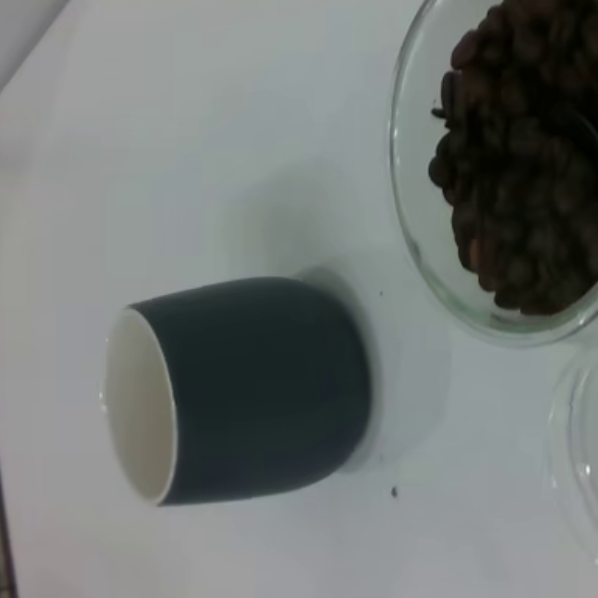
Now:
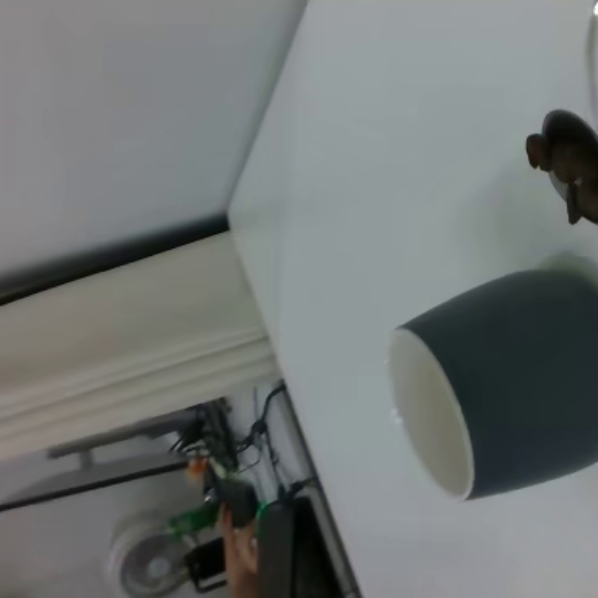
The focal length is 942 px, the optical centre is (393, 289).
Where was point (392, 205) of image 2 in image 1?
[150, 182]
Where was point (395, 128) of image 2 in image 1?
[172, 101]
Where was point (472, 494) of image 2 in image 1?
[167, 500]
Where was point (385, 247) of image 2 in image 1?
[133, 225]
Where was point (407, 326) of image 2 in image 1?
[138, 308]
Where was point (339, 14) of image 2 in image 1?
out of view
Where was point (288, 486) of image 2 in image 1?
out of view
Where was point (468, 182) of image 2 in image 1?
[237, 176]
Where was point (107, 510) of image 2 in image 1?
out of view
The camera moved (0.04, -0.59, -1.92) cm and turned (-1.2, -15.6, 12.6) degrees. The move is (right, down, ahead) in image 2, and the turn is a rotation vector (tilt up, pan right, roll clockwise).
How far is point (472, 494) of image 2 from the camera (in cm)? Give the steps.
Same point in image 1: (167, 500)
Lens distortion: small
Without the rotation = (167, 500) rotated by (1.2, 15.6, -12.6) degrees = (474, 491)
Shift in y = 491 - 494 = -3 px, too small to triangulate
Depth by eye ~ 38.5 cm
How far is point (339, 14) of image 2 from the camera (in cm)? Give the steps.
Same point in image 1: out of view, so can't triangulate
Depth by eye ~ 58.0 cm
